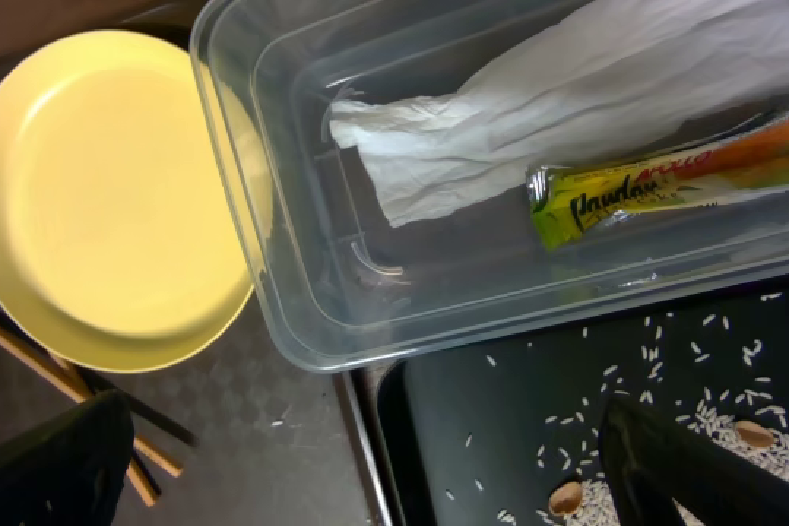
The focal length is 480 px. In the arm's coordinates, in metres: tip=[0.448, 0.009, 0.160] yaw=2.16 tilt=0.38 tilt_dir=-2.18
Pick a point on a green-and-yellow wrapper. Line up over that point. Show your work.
Green-and-yellow wrapper: pixel (687, 174)
Going straight down, the gripper lands at: (388, 351)
Gap right in the picture ≈ 0.124 m
Gap up in the picture ≈ 0.065 m
Picture right, in the arm's axes = (cos(yaw), sin(yaw)) = (cos(2.16), sin(2.16)) = (-0.556, 0.831)
Picture up, in the arm's axes = (-sin(yaw), cos(yaw)) = (-0.831, -0.556)
Move = gap right * picture right + gap up * picture up = 0.124 * (-0.556, 0.831) + 0.065 * (-0.831, -0.556) = (-0.123, 0.067) m
Goal = tip + move = (0.448, 0.009) + (-0.123, 0.067) = (0.325, 0.076) m
Length of the move = sqrt((-0.123)^2 + 0.067^2) = 0.140 m
Lined up before the move (within 0.02 m)? 0.140 >= 0.02, so no
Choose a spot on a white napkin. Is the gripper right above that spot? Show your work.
White napkin: pixel (555, 101)
Going straight down, the gripper lands at: (388, 351)
Gap right in the picture ≈ 0.069 m
Gap up in the picture ≈ 0.099 m
Picture right, in the arm's axes = (cos(yaw), sin(yaw)) = (cos(2.16), sin(2.16)) = (-0.556, 0.831)
Picture up, in the arm's axes = (-sin(yaw), cos(yaw)) = (-0.831, -0.556)
Move = gap right * picture right + gap up * picture up = 0.069 * (-0.556, 0.831) + 0.099 * (-0.831, -0.556) = (-0.121, 0.002) m
Goal = tip + move = (0.448, 0.009) + (-0.121, 0.002) = (0.327, 0.011) m
Length of the move = sqrt((-0.121)^2 + 0.002^2) = 0.121 m
Lined up (within 0.02 m)? 0.121 >= 0.02, so no
